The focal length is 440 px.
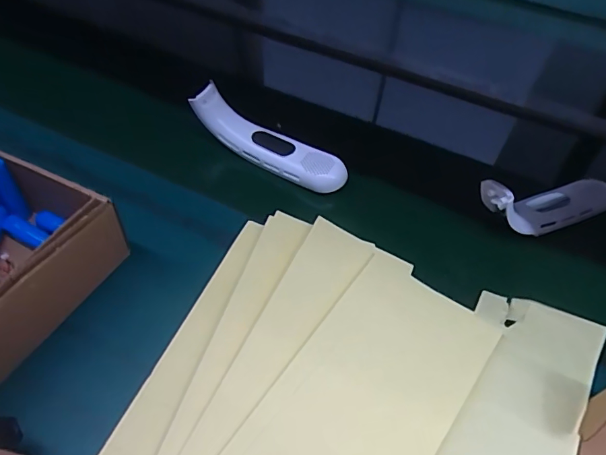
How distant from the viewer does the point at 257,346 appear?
0.363 m

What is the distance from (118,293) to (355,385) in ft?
0.743

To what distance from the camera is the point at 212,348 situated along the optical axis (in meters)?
0.363

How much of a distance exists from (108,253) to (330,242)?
206mm

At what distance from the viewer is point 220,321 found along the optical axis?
0.381 m

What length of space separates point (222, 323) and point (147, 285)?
87mm

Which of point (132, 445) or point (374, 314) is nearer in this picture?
point (132, 445)

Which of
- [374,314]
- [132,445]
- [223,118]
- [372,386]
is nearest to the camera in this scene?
[132,445]

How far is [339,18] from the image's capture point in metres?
1.253

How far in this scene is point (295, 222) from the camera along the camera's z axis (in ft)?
1.509

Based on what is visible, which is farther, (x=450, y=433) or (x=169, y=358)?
(x=169, y=358)

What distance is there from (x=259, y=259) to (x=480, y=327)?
0.705 ft

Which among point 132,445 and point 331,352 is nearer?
point 132,445

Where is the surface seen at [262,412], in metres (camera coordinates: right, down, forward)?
(-0.031, 0.139, 0.328)

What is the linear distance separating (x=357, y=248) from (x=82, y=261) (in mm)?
247

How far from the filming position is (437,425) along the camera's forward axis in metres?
0.334

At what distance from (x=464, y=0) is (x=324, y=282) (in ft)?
2.970

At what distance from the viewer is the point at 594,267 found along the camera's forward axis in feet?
1.550

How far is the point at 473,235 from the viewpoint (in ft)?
1.690

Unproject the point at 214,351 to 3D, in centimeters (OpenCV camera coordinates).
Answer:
(-7.2, 10.2, 36.1)

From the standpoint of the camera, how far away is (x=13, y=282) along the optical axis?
32.8 centimetres

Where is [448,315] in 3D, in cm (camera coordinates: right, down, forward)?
(13.5, 8.2, 40.1)

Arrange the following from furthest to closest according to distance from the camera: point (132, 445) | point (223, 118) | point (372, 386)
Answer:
point (223, 118), point (372, 386), point (132, 445)
